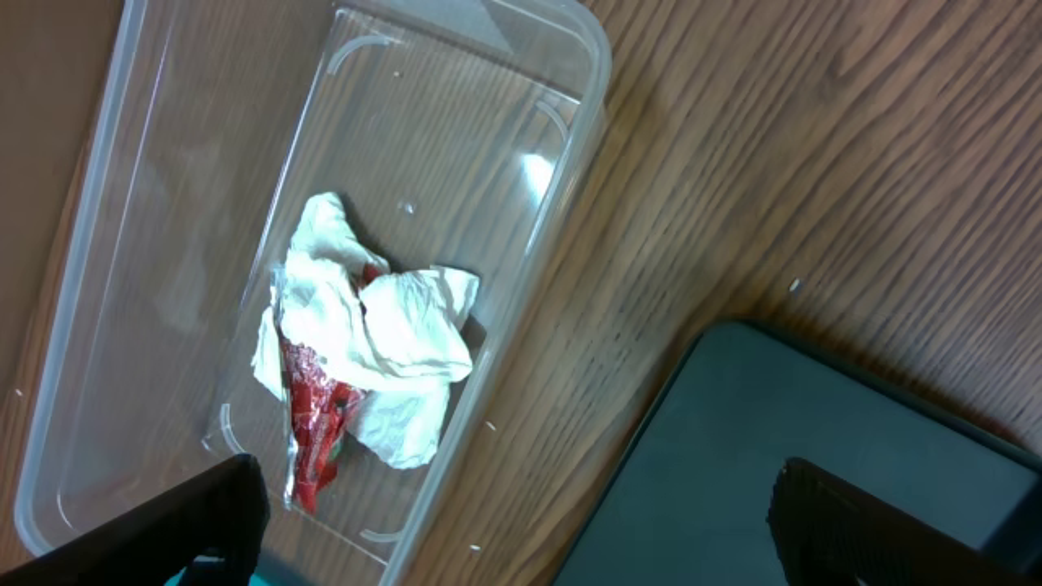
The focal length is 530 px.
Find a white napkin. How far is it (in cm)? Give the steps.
Location: (393, 350)
Endpoints: (285, 285), (451, 382)
Apparent span = sqrt((451 - 285)**2 + (382 - 285)**2) = 192 px
True span ~ 9.8 cm
Depth = focal length * true span / apparent span = 530 * 9.8 / 192 = 27.1 cm
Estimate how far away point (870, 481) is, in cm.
23.7
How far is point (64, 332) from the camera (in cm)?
23.4
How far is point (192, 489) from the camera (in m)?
0.077
